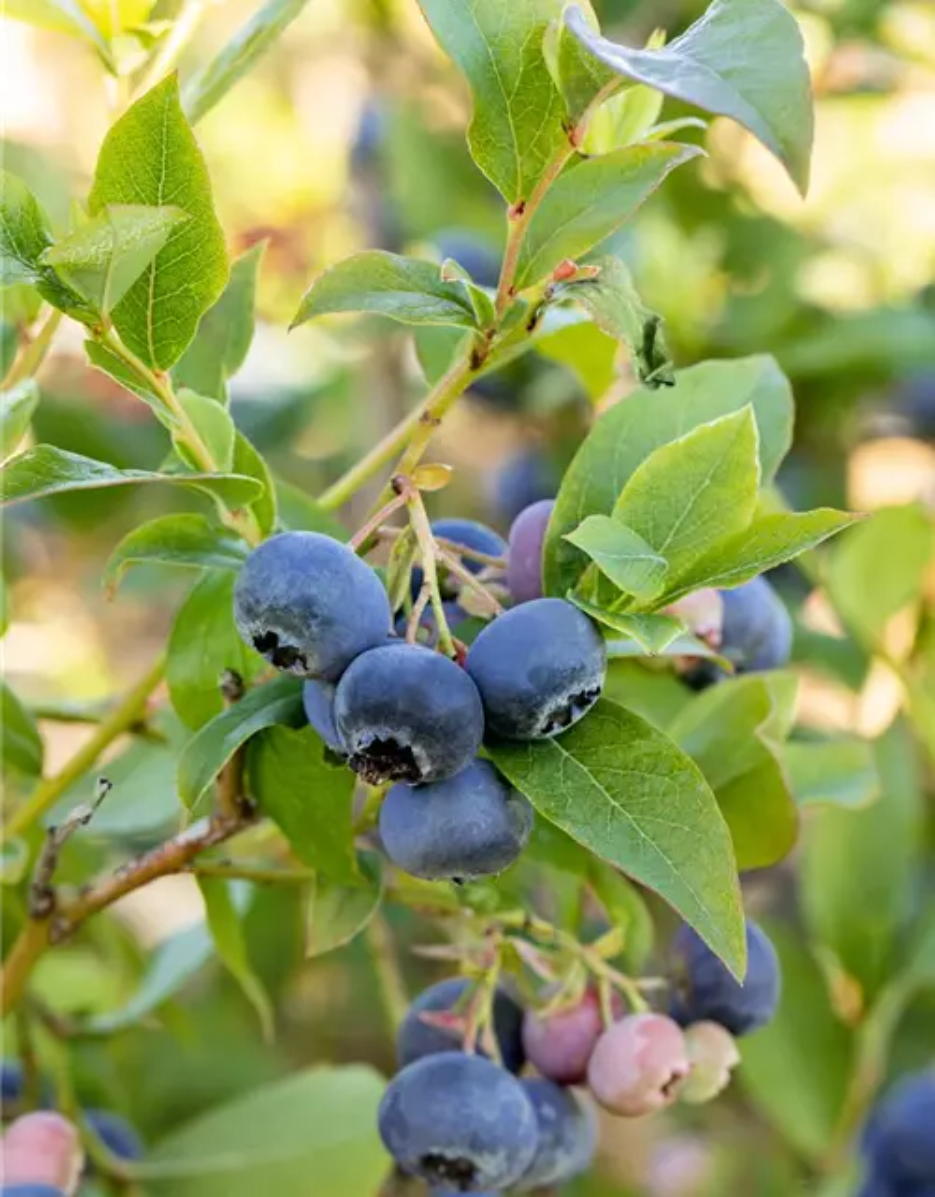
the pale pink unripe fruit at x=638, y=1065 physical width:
1.0 cm.
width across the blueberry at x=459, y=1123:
1.6 cm.
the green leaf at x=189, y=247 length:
2.4 cm.
